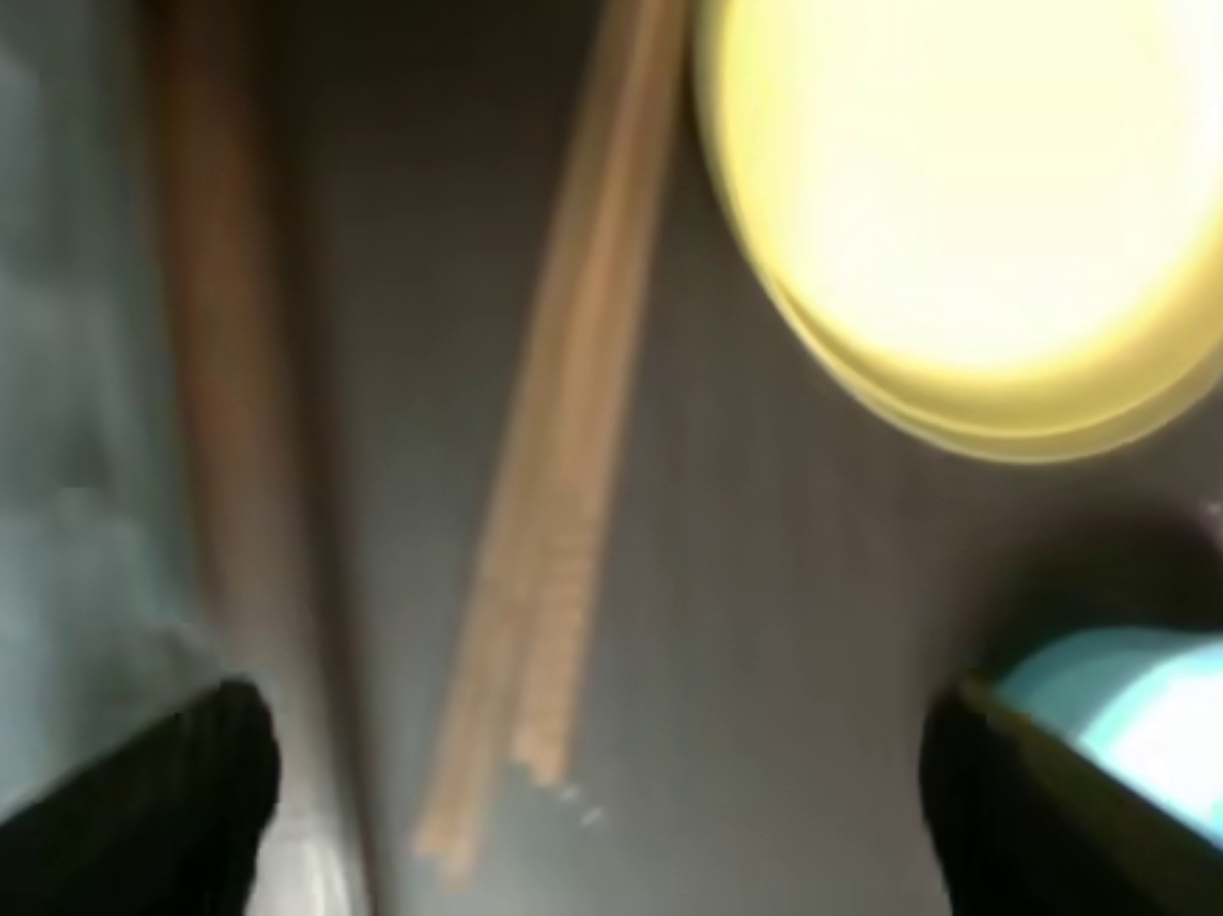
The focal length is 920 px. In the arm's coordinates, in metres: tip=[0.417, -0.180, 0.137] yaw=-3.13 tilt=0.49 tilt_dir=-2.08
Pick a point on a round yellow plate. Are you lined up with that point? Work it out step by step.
Round yellow plate: pixel (1010, 74)
Spot straight below the gripper: (441, 527)
Error right in the picture ~ 0.159 m
Error up in the picture ~ 0.125 m
Picture right, in the arm's axes = (cos(yaw), sin(yaw)) = (cos(-3.13), sin(-3.13)) = (-1.000, -0.012)
Picture up, in the arm's axes = (-sin(yaw), cos(yaw)) = (0.012, -1.000)
Move = error right * picture right + error up * picture up = 0.159 * (-1.000, -0.012) + 0.125 * (0.012, -1.000) = (-0.158, -0.127) m
New position = tip + move = (0.417, -0.180) + (-0.158, -0.127) = (0.259, -0.307) m
Length of the move = sqrt((-0.158)**2 + (-0.127)**2) = 0.203 m
Lined up (within 0.02 m)? 0.203 >= 0.02, so no
